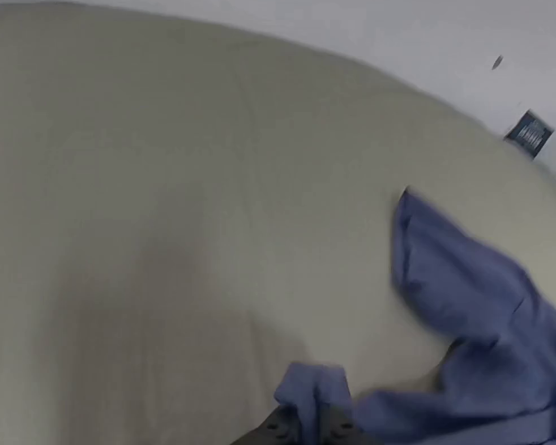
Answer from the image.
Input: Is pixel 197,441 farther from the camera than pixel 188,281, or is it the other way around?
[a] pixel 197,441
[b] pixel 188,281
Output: b
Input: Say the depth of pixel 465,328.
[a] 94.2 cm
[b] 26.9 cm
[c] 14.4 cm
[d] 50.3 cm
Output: b
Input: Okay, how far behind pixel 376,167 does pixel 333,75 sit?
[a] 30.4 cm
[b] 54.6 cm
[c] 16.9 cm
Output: c
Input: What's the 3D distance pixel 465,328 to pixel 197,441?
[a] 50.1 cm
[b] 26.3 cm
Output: b
